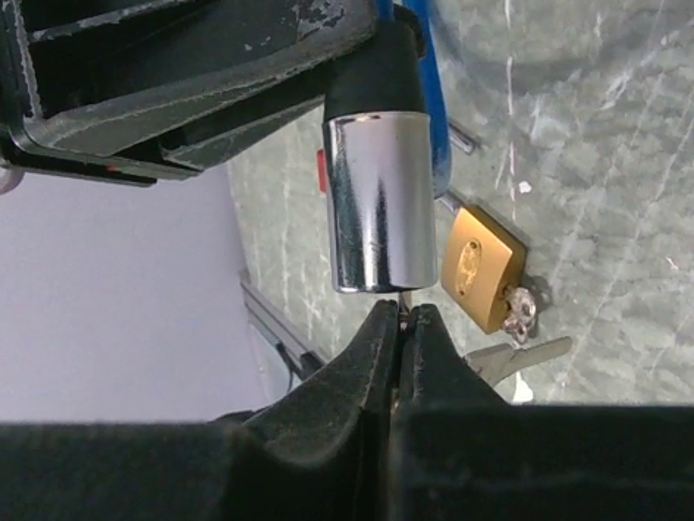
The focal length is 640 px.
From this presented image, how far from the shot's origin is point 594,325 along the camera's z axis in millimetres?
290

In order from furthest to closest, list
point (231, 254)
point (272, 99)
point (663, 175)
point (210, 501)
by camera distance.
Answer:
point (231, 254), point (663, 175), point (272, 99), point (210, 501)

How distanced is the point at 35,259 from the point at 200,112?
0.65 meters

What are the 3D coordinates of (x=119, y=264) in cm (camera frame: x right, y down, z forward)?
(-25.8, 0.4, 77.6)

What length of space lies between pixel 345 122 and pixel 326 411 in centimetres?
7.5

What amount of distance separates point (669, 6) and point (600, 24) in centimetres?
3.2

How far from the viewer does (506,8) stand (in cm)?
27.7

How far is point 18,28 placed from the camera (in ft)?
0.50

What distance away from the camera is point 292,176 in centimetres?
58.5

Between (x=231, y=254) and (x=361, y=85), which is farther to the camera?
(x=231, y=254)

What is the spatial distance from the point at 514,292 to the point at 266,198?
39.5cm

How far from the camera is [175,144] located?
0.592ft

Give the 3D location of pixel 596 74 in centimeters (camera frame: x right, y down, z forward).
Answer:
(10.1, -7.5, 24.3)

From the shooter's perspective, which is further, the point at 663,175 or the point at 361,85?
the point at 663,175

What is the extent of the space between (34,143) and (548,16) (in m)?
0.20

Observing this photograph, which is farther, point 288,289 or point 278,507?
point 288,289

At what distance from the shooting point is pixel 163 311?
82.0 cm

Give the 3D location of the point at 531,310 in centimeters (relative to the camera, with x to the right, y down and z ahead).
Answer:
(9.6, 2.6, 32.0)

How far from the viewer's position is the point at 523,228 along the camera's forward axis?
315 mm

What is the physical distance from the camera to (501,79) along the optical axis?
295 millimetres

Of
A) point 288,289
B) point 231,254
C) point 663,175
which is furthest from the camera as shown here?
point 231,254

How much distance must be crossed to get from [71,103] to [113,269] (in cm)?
65.1

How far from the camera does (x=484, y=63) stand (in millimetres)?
302
